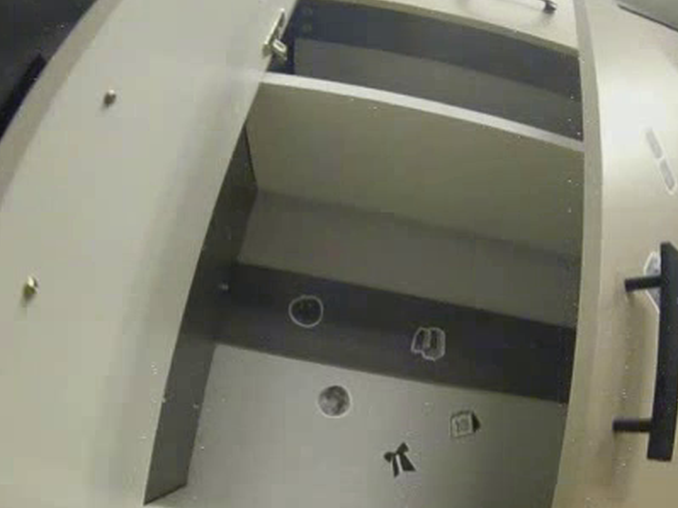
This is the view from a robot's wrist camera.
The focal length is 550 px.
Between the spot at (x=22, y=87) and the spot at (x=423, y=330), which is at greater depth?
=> spot at (x=22, y=87)
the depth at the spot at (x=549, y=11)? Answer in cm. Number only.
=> 57.1
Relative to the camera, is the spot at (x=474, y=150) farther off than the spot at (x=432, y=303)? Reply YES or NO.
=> NO.
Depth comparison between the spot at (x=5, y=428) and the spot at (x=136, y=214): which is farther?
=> spot at (x=136, y=214)
